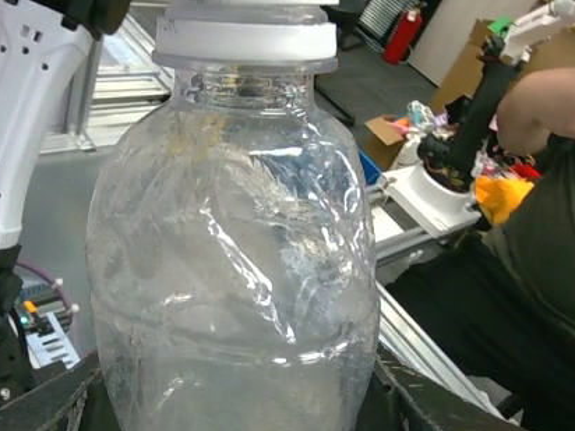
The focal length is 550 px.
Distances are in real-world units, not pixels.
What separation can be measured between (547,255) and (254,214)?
0.996m

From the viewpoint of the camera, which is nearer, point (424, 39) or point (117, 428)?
point (117, 428)

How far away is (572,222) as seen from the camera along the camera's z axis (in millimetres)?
933

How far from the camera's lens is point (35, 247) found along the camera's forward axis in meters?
0.636

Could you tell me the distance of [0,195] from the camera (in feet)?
1.388

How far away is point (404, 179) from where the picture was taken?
1.002 metres

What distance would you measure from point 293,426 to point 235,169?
0.145ft

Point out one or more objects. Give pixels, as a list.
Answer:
- clear bottle [235,342]

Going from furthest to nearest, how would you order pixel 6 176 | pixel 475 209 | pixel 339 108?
pixel 339 108
pixel 475 209
pixel 6 176

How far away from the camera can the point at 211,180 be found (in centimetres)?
8.7

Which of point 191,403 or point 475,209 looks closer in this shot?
point 191,403

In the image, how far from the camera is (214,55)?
0.291 feet

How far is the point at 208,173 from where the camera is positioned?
88 mm

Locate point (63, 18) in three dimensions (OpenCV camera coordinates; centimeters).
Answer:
(-16.9, -14.8, 41.0)

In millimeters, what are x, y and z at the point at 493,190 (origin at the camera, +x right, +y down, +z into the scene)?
(824, -97, 2267)

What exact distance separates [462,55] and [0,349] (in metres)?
3.339

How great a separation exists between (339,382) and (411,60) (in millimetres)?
4371

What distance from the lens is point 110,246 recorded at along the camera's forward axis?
9.2 cm
